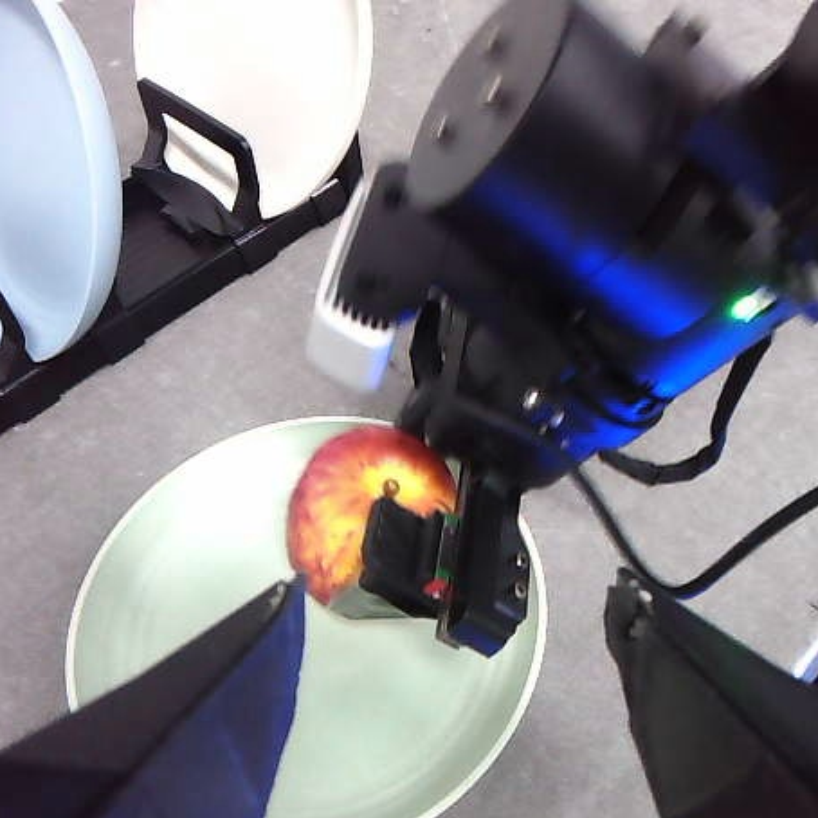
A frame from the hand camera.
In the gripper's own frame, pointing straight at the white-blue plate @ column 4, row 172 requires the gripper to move up.
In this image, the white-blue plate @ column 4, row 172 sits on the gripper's left.
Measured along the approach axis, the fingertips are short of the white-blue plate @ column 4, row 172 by 35 centimetres.
